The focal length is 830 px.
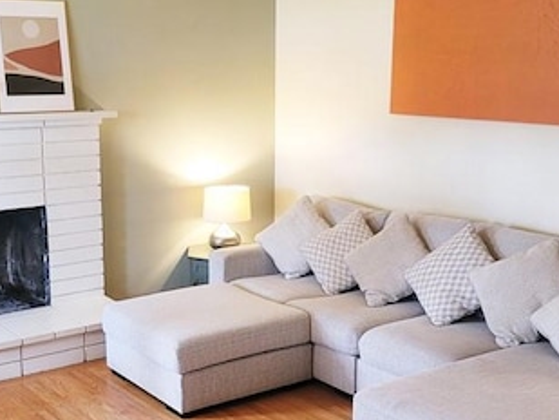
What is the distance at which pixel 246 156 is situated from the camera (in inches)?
228

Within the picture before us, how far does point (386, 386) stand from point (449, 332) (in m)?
0.81

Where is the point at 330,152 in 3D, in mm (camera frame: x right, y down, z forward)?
(329, -374, 5504)

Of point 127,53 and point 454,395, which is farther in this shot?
point 127,53

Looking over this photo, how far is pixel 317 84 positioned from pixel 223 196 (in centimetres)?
98

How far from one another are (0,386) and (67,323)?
526mm

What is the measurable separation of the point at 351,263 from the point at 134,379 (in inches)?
51.7

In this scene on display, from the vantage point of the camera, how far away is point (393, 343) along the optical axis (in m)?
3.78

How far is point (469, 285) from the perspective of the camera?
3.99m

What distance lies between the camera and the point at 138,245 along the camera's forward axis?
5378mm

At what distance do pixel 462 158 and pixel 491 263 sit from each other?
0.87 meters

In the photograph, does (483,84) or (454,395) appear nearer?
(454,395)

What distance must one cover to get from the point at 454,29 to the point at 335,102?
3.47 feet

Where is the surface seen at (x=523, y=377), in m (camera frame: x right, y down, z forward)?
(0.95, 0.66, 3.29)

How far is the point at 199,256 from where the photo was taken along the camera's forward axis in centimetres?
534

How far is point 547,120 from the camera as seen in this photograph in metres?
4.21

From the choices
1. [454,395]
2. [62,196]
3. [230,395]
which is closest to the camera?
[454,395]

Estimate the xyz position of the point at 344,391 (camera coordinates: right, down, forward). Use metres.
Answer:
(0.32, 0.91, 4.15)

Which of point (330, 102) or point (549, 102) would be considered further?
point (330, 102)

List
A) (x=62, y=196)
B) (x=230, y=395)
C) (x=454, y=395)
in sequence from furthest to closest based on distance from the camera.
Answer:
(x=62, y=196)
(x=230, y=395)
(x=454, y=395)

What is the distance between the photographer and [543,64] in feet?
13.7

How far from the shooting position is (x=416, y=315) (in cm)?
420

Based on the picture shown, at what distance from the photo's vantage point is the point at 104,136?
202 inches
